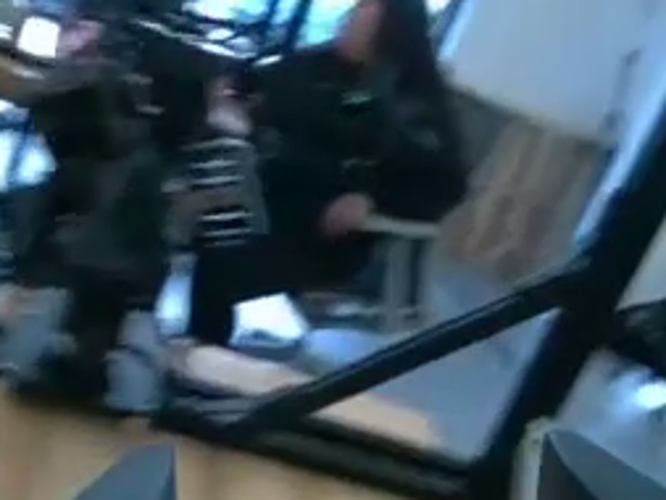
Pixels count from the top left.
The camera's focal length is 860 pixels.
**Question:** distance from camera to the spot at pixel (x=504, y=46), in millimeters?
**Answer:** About 4172 millimeters from the camera.

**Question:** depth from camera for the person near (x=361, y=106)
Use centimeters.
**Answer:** Looks like 203.3 centimeters.

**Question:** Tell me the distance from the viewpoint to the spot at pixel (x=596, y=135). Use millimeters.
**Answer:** 4417 millimeters, roughly.

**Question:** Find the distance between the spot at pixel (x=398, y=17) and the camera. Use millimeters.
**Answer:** The depth is 2061 millimeters.

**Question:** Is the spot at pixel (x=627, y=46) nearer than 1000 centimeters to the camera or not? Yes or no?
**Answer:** yes

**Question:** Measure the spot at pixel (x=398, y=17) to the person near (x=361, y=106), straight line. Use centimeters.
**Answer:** I'd say 22.6 centimeters.

